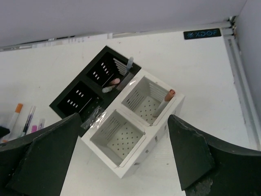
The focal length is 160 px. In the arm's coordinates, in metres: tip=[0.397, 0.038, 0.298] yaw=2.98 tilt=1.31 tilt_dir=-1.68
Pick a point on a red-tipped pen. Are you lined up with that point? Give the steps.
Red-tipped pen: pixel (163, 104)
Where the gripper would land if lowered straight down: (141, 142)
Error right in the image: about 0.043 m
Error up in the image: about 0.077 m
Image right, in the arm's axes = (cos(yaw), sin(yaw)) = (cos(2.98), sin(2.98)) = (-0.987, 0.161)
Image up, in the arm's axes = (-sin(yaw), cos(yaw)) = (-0.161, -0.987)
Move = error right * image right + error up * image up = 0.043 * (-0.987, 0.161) + 0.077 * (-0.161, -0.987) = (-0.055, -0.069) m
Goal = tip + move = (0.397, 0.038) + (-0.055, -0.069) = (0.342, -0.031) m
Length of the move = sqrt((-0.055)^2 + (-0.069)^2) = 0.088 m
Lined up (within 0.02 m)? 0.088 >= 0.02, so no
